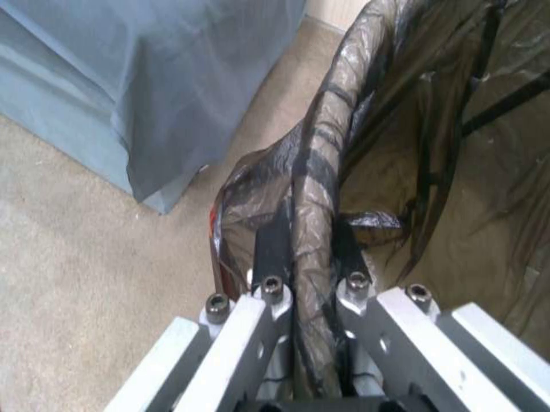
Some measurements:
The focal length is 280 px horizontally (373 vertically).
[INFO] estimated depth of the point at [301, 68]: 83 centimetres
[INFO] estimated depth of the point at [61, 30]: 26 centimetres
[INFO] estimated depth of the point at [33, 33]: 28 centimetres
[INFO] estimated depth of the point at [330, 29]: 98 centimetres
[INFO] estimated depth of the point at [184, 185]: 54 centimetres
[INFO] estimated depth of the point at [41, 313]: 40 centimetres
